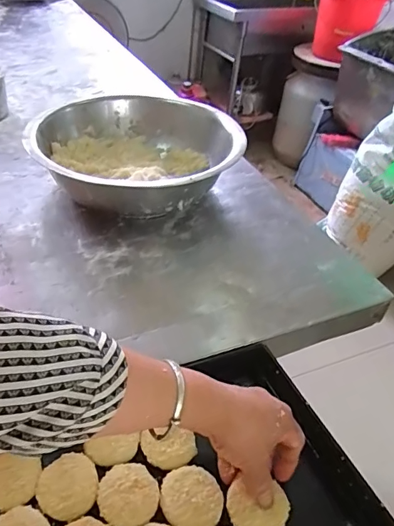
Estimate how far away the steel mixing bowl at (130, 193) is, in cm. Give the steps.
Edge pixels: (23, 146), (246, 146)
Actual size ≈ 39.1 cm
Size in the image = 246 - 23 = 223 px
Focal length ≈ 440 px
Distance = focal length × actual size / size in the image = 440 × 39.1 / 223 = 77.1 cm
